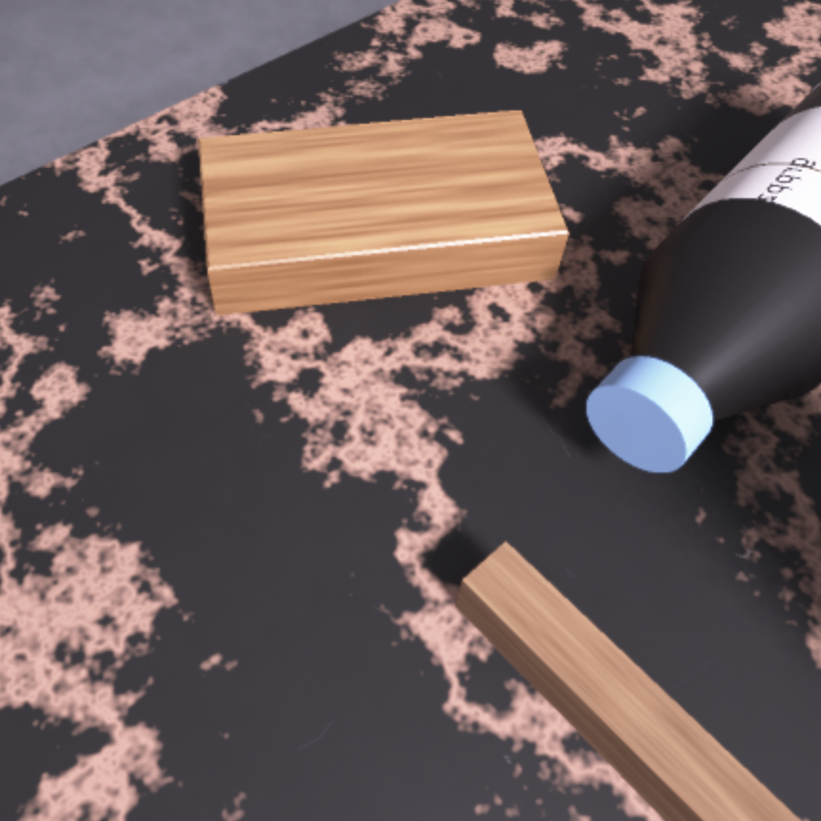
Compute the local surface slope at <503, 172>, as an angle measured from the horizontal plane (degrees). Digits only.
0

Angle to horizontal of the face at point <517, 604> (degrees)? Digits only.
0

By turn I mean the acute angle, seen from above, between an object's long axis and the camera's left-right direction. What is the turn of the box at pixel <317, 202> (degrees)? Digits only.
10

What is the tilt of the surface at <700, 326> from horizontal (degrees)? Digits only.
28

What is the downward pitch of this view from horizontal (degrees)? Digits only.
57

